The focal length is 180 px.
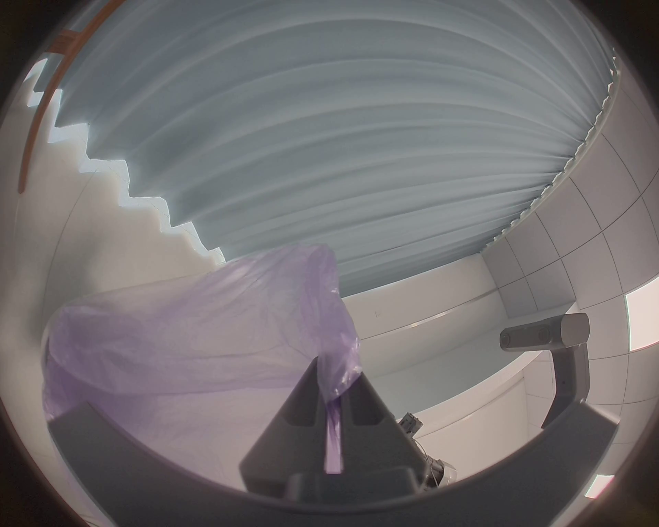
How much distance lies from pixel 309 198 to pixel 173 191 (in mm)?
545

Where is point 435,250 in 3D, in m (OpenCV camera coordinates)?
(0.936, -0.121, 1.453)

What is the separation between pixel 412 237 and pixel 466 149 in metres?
0.695

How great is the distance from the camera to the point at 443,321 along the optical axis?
1814 mm

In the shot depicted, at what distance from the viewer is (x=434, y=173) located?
65.5 cm

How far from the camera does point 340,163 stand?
0.549 m

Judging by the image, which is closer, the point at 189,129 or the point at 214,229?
the point at 189,129

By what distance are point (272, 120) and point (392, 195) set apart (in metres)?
0.582

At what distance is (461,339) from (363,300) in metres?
1.288

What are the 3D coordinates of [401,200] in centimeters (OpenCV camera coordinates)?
(33.7, -30.1, 78.9)

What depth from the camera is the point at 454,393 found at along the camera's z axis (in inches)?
53.84

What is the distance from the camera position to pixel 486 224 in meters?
1.165

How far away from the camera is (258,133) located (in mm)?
391

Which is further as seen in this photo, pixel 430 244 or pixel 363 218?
pixel 430 244

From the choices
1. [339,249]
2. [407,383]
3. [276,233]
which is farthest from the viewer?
[407,383]

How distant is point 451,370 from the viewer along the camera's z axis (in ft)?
5.019

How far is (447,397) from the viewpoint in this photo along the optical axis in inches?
53.85

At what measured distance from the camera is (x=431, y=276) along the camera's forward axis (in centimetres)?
198.9

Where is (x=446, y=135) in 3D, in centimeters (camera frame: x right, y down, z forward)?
(41.6, -46.3, 48.2)

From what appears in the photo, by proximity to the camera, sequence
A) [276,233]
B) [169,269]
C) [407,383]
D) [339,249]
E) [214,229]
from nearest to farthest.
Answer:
[169,269] < [214,229] < [276,233] < [339,249] < [407,383]

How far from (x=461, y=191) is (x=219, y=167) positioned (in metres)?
1.112

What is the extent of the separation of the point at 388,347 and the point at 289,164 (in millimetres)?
2035

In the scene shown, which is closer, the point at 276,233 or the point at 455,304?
the point at 276,233
